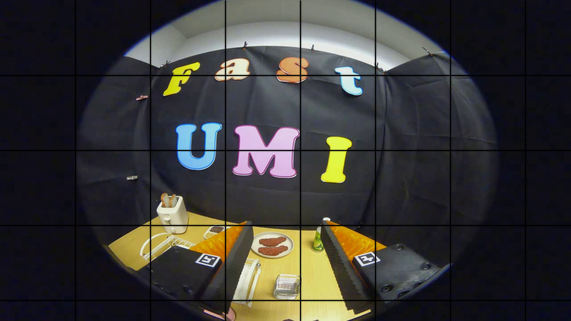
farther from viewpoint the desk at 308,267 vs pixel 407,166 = pixel 407,166
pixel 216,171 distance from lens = 31 inches
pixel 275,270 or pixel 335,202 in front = pixel 275,270
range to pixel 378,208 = 31 inches
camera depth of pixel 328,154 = 32 inches
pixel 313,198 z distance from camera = 33 inches
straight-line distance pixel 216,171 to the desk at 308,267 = 29 inches
